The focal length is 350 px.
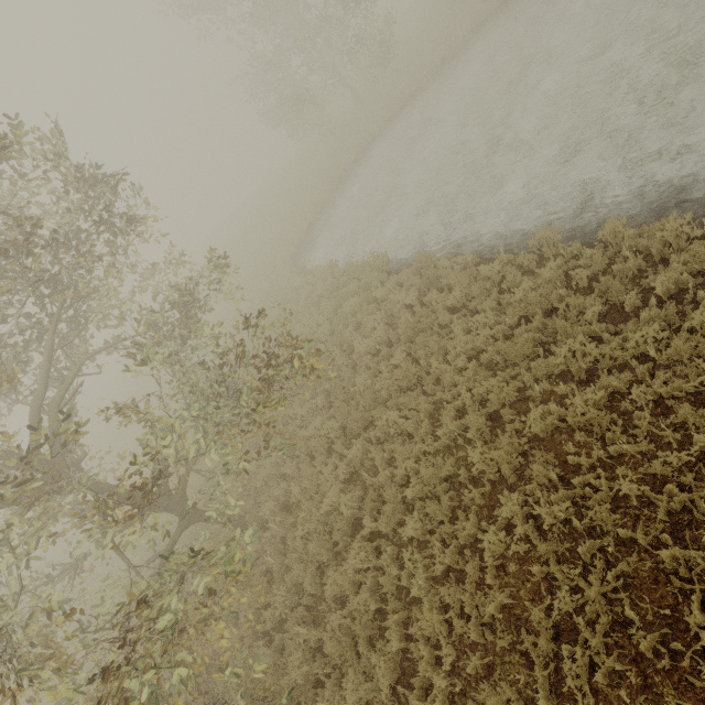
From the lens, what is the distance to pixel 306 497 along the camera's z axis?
8.69m

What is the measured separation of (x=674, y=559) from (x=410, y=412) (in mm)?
4652

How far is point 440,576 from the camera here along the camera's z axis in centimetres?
616

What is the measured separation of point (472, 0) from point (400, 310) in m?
24.8

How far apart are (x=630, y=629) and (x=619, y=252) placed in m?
6.43

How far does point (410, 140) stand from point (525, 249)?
1296 cm

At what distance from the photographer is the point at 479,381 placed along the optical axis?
7.59 meters

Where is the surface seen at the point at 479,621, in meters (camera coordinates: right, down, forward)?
(1.96, 4.15, 5.43)

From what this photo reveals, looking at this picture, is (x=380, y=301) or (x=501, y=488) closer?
(x=501, y=488)

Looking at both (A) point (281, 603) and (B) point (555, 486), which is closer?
(B) point (555, 486)

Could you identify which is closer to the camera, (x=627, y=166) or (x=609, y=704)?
(x=609, y=704)

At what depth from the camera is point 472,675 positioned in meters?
5.16

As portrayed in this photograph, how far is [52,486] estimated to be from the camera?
5.17m

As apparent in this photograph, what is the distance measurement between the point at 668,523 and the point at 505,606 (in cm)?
254

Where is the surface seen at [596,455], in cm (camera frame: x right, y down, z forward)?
(379, 160, 547)

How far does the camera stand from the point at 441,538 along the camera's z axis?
6488 millimetres

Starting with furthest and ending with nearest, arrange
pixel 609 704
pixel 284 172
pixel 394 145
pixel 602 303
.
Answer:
pixel 284 172
pixel 394 145
pixel 602 303
pixel 609 704

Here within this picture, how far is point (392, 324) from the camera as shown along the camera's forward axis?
10.9 metres

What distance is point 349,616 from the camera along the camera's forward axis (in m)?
6.68

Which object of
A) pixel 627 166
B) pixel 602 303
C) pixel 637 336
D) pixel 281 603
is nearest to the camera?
pixel 637 336

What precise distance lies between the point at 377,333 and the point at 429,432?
3.54 metres

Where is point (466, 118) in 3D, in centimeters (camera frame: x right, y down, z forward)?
(506, -1039, 1564)

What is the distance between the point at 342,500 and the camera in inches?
312
